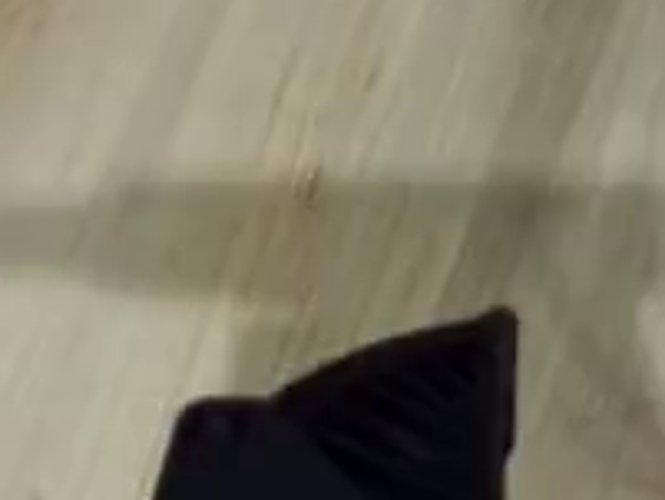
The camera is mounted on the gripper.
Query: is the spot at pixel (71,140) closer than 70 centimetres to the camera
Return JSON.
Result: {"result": true}
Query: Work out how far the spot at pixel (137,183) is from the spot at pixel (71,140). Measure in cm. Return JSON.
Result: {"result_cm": 2}
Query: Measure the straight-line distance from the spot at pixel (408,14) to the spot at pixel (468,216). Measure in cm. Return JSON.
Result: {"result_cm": 5}
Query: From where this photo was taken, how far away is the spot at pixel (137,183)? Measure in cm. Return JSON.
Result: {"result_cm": 31}
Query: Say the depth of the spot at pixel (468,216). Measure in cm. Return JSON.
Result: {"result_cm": 30}
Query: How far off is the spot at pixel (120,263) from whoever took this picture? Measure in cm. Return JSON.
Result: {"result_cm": 31}
